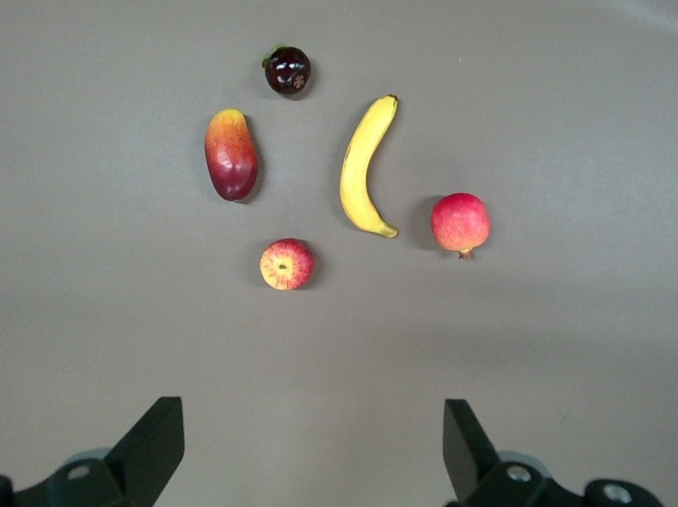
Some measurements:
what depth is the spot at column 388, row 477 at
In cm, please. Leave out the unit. 67.5
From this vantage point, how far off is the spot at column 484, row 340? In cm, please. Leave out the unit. 64.5
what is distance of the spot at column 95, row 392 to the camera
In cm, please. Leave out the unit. 68.0
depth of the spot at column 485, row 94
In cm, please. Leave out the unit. 60.9
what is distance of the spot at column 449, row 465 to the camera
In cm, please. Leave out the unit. 14.1
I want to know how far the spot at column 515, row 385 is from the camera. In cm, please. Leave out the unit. 64.9
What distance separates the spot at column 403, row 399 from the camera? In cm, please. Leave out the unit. 66.0
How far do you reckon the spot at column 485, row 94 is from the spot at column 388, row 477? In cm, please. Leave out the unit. 58.3
